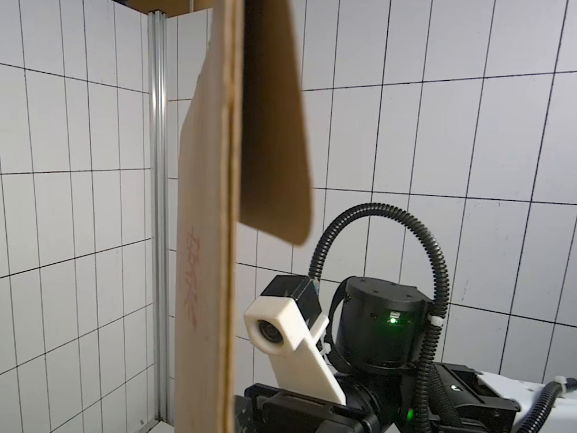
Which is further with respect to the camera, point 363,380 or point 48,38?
point 48,38

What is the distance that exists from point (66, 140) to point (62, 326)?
33.6 cm

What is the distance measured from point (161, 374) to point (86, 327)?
0.302 meters

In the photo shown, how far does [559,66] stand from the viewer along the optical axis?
63.7cm

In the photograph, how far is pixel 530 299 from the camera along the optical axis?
683 mm

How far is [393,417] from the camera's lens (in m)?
0.336

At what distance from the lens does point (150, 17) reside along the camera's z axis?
0.827 meters

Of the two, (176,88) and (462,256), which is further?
(176,88)

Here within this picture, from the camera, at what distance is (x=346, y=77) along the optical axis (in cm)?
72.9

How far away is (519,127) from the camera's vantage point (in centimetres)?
66.0

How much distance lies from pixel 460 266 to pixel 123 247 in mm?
647

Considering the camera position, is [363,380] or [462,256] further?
[462,256]

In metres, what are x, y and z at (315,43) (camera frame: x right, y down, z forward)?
(0.038, -0.287, 0.737)

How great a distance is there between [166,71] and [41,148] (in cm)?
35.0

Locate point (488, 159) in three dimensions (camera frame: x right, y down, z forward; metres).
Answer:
(0.290, -0.078, 0.678)

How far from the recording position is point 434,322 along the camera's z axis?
0.328 m

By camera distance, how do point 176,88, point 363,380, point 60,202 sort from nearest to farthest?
1. point 363,380
2. point 60,202
3. point 176,88

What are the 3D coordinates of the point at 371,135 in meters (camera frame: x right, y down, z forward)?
(0.132, -0.129, 0.729)

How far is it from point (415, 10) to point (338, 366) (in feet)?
1.842

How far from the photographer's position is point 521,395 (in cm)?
37.1

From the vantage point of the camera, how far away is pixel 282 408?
10.39 inches

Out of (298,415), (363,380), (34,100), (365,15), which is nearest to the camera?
(298,415)
